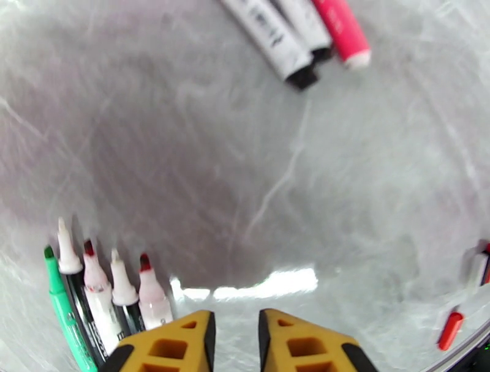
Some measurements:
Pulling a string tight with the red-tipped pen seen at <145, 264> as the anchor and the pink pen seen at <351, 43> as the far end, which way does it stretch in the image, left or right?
Right.
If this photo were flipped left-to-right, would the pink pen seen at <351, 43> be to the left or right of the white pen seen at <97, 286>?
Left.
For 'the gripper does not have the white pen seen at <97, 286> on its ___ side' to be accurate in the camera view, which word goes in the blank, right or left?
Right.
